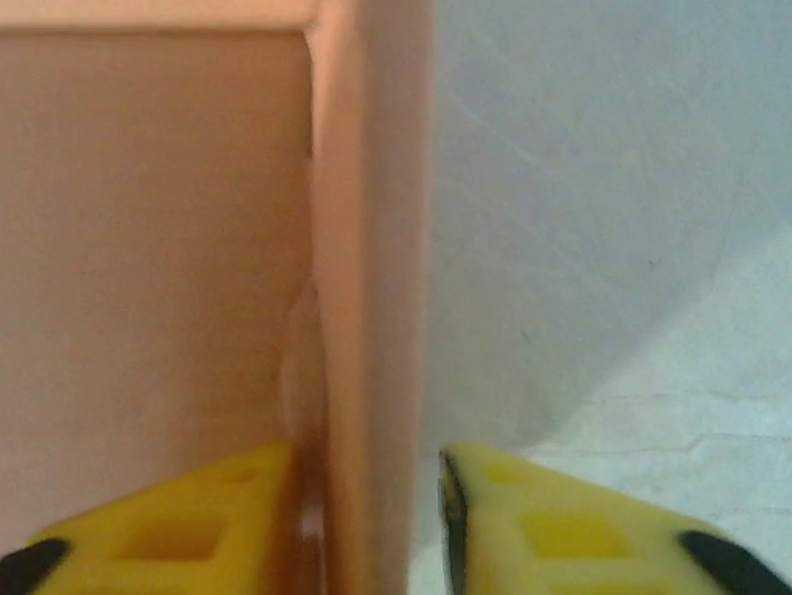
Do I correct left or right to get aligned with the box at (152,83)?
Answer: left
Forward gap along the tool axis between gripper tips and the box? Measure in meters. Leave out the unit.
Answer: 0.009
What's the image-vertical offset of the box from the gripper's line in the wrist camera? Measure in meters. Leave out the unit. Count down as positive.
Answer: -0.057
